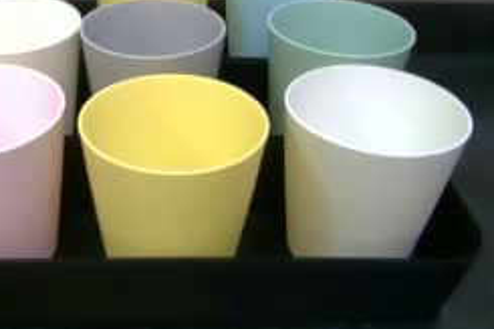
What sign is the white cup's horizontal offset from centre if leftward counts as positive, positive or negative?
negative
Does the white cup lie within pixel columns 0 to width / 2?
no
